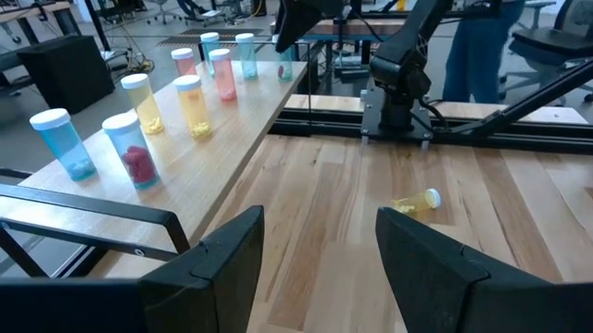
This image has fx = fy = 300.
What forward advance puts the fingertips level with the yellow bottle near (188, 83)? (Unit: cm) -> 20.3cm ahead.
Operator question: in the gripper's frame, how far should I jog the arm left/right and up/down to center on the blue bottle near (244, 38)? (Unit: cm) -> To line the gripper up with the blue bottle near (244, 38) in its own frame, it should move 8.7cm left and 8.4cm up.
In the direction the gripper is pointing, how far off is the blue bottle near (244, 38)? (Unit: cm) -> About 35.6cm, forward only.
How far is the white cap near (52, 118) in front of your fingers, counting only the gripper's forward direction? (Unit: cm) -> About 14.5cm.
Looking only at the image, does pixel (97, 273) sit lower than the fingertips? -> Yes.
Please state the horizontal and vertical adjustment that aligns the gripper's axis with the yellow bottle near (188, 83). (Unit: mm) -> Aligning the claw with the yellow bottle near (188, 83) in the gripper's own frame takes 117mm left and 34mm up.
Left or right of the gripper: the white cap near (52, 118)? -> Hmm, left.
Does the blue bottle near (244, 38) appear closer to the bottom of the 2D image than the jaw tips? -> No.
